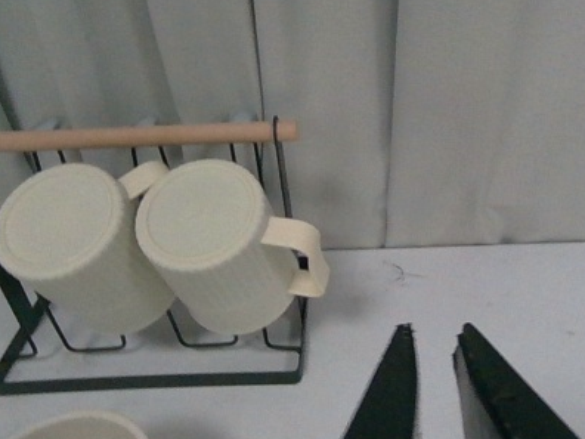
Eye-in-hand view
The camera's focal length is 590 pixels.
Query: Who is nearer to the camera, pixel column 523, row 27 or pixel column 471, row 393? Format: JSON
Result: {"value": "pixel column 471, row 393"}
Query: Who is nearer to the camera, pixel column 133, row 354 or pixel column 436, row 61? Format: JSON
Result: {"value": "pixel column 436, row 61"}
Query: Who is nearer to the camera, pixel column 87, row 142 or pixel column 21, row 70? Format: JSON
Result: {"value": "pixel column 87, row 142"}
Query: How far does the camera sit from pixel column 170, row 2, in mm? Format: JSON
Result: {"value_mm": 394}
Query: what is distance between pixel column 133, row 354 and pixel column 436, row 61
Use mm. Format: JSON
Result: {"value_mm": 312}
